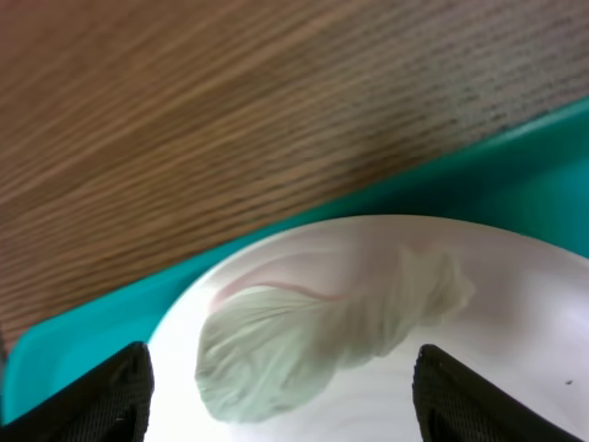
- Of the left or right border of the picture, which does the white plate at pixel (563, 332) sit away from?
= left
- Viewed in portrait after a clockwise quarter-turn, does the teal tray at pixel (567, 182) lie toward the top or bottom?
= bottom
